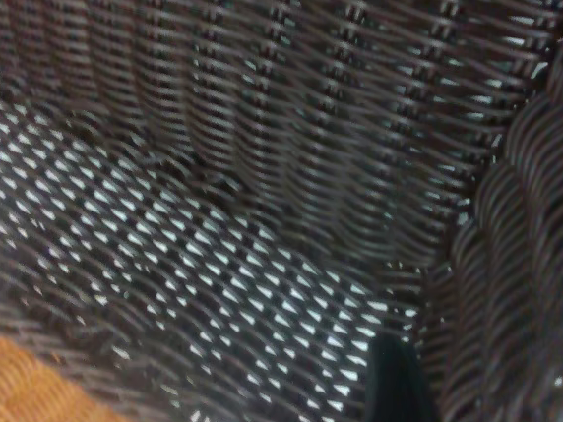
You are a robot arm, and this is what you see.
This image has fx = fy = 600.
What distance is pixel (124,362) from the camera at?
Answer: Somewhere near 19.9 centimeters.
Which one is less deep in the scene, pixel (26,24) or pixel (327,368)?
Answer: Pixel (327,368) is closer to the camera.
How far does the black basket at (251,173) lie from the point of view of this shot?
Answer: 23.5 centimeters.
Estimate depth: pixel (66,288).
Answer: Depth: 21.3 centimeters.
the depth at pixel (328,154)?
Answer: 21.2 centimeters, roughly.
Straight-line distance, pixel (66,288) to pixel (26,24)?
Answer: Just about 11.8 centimeters.
